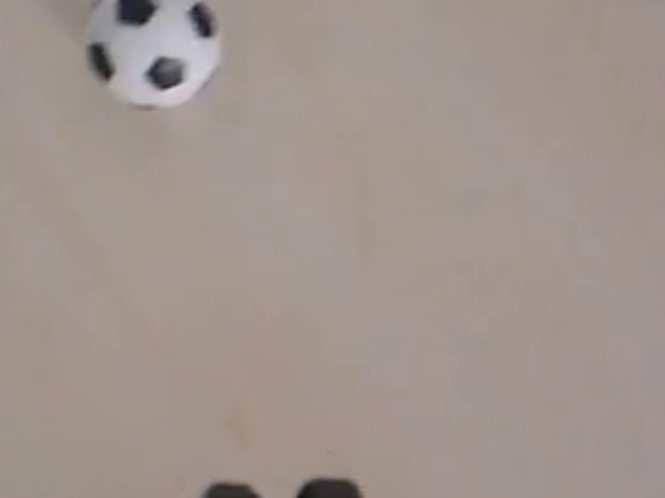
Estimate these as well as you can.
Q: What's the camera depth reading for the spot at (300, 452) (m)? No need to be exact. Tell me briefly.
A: Depth: 0.30 m.
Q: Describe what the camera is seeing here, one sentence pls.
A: A black and white soccer-style ball sits at the top left of a plain beige surface, with two dark tips, likely the gripper's fingers, poking in at the bottom edge.
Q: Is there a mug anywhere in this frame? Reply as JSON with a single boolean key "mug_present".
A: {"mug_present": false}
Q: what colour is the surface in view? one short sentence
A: The surface is a plain greyish beige.
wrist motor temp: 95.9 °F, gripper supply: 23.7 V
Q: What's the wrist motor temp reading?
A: 95.9 °F
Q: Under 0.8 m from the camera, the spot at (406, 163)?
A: yes
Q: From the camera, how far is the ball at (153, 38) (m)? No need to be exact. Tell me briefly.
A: Estimated at 0.30 m.
